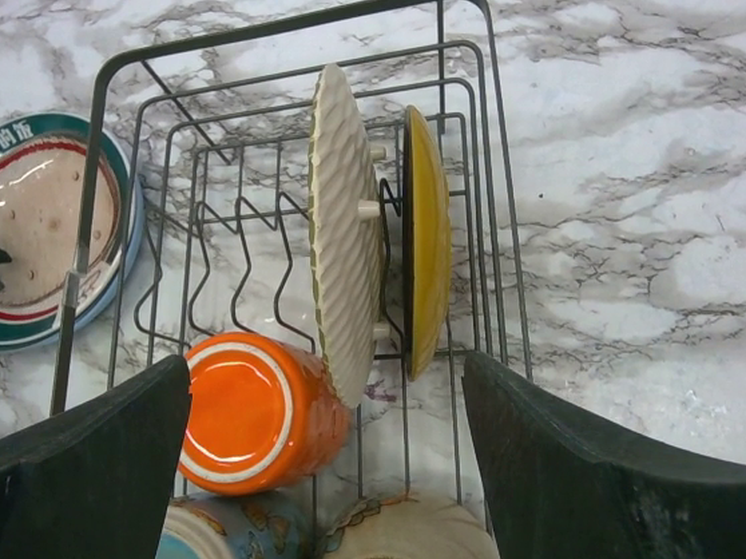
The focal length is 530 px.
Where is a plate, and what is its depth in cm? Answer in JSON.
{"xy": [427, 228], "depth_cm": 22.6}
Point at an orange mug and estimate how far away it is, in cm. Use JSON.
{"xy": [269, 421], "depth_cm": 25.9}
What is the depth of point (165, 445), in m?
0.123
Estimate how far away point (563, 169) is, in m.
0.362
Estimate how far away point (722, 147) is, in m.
0.339
